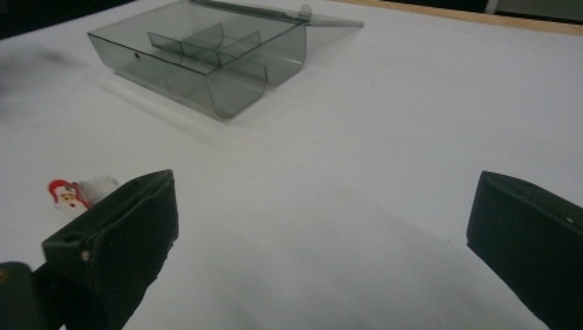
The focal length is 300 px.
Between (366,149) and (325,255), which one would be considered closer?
(325,255)

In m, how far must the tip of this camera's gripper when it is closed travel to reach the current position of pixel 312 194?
0.073

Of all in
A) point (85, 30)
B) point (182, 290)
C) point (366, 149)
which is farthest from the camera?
point (85, 30)

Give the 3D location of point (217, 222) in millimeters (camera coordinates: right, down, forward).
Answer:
(-43, 33, 174)

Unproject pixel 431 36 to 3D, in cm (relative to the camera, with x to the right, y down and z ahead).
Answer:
(16.0, -14.7, 33.9)

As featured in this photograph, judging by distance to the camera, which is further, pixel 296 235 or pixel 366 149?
pixel 366 149

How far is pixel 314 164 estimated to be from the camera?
0.203m

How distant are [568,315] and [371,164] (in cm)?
14.0

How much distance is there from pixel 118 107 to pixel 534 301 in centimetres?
31.0

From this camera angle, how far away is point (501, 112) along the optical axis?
9.04 inches

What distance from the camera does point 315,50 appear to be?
0.333 metres

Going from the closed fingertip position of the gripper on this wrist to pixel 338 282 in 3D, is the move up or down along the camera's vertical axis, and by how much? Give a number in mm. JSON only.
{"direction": "down", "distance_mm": 50}

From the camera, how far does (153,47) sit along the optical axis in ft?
1.154

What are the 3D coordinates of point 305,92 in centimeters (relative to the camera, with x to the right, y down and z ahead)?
(1.3, -6.5, 26.9)

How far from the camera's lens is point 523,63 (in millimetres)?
281

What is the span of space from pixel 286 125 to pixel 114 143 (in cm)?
13.7

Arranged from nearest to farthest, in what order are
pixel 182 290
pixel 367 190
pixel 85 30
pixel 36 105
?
pixel 182 290 < pixel 367 190 < pixel 36 105 < pixel 85 30

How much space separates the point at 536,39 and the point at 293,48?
0.264m

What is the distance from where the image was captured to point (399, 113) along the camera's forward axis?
9.37 inches

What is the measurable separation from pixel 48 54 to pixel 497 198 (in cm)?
50.0

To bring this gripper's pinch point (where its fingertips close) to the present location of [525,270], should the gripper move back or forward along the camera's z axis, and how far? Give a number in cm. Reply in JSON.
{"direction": "back", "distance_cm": 4.2}

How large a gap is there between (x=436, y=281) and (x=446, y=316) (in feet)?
0.052

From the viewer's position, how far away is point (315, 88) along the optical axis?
0.897 feet

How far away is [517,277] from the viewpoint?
7.3 centimetres

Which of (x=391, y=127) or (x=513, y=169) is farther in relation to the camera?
(x=391, y=127)

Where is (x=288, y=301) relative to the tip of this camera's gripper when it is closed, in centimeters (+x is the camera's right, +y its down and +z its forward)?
(-1.0, 5.7, 2.6)

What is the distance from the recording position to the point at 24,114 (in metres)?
0.278
